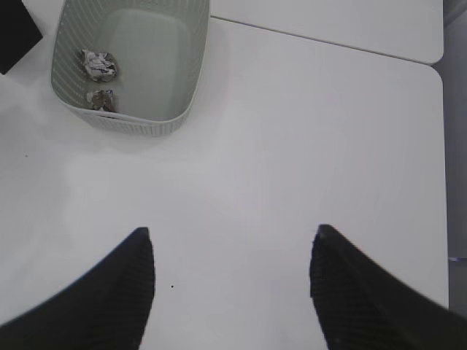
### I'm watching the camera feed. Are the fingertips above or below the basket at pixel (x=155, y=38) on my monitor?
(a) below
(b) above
(a)

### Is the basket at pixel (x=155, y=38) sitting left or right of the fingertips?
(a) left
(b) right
(a)

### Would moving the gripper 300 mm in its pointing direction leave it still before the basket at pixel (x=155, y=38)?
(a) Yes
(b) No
(a)

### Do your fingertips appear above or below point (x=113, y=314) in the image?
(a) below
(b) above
(b)

